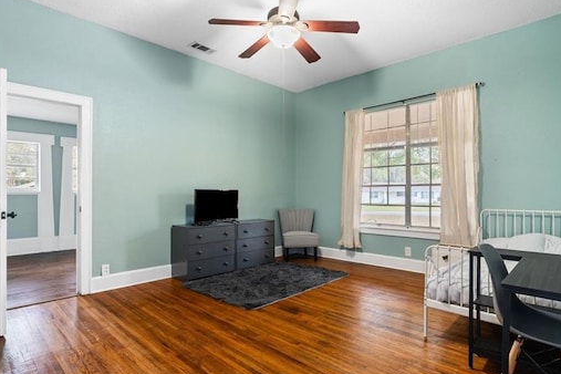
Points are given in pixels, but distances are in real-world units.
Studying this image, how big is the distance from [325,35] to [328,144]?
2.09m

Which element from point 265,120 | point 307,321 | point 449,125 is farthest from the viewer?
point 265,120

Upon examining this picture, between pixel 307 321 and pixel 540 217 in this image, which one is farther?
pixel 540 217

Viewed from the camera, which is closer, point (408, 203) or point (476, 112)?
point (476, 112)

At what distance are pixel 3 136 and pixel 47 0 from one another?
1668 millimetres

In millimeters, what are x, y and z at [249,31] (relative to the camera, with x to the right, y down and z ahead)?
(-375, -1873, 3937)

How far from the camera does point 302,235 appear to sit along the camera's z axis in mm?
5456

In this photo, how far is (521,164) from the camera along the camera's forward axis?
12.5ft

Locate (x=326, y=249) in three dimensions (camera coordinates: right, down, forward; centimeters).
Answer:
(81, 109, 568)

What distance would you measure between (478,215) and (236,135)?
362cm

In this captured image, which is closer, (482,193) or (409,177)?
(482,193)

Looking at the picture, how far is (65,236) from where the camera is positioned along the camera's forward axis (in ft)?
22.0

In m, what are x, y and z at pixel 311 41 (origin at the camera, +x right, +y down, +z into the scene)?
(0.39, -1.86, 4.18)

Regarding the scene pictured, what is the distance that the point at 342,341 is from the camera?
2.52 metres

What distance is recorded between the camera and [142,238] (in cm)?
409

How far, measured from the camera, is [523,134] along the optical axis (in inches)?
150

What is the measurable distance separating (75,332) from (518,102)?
5096 mm

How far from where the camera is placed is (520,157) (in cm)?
382

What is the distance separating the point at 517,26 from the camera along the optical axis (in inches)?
150

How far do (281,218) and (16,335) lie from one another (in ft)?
12.7

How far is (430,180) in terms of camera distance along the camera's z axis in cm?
461

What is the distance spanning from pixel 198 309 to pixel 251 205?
2.54m

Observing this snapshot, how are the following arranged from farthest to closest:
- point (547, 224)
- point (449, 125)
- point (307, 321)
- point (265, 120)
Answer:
point (265, 120) > point (449, 125) > point (547, 224) > point (307, 321)
